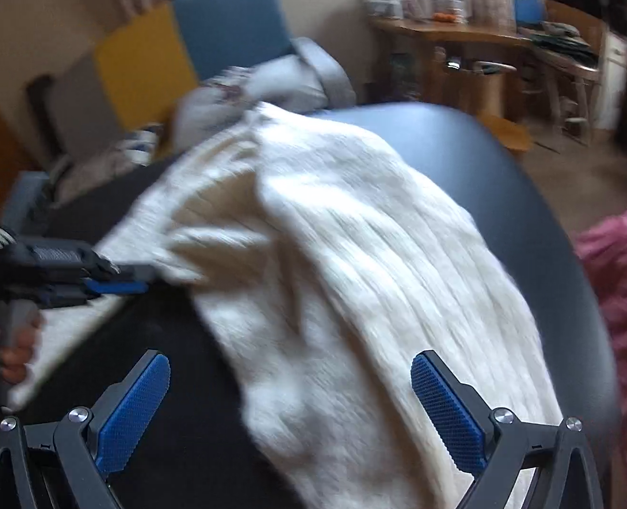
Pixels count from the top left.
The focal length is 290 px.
Tell me the distance between the camera and the surface at [476, 161].
[1] 31cm [2] 17cm
[1]
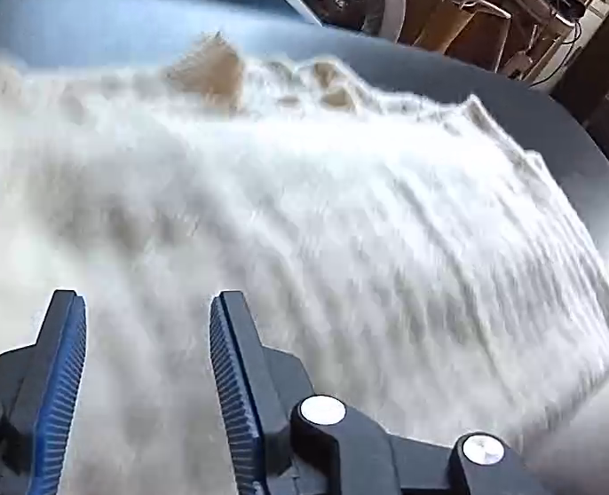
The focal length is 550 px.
Tell me the distance between the camera and the surface at [498, 55].
[1] 178cm [2] 269cm
[1]
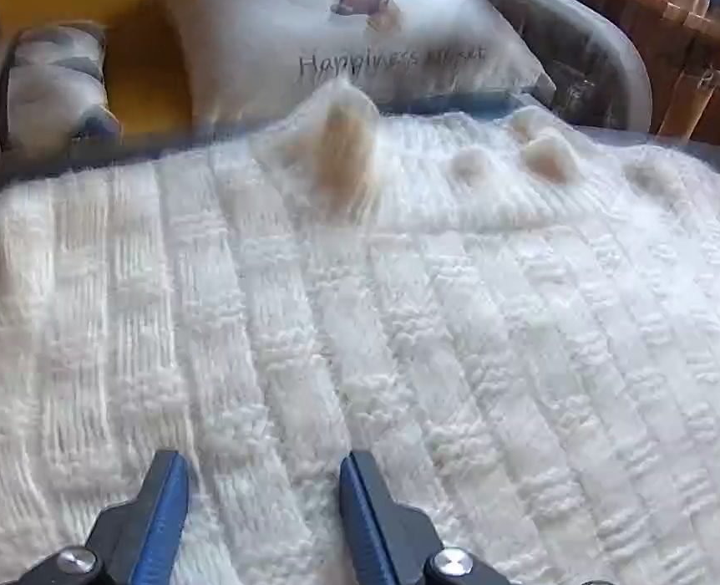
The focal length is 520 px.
Tell me the distance between the camera and the surface at [595, 578].
[1] 7cm [2] 11cm
[2]
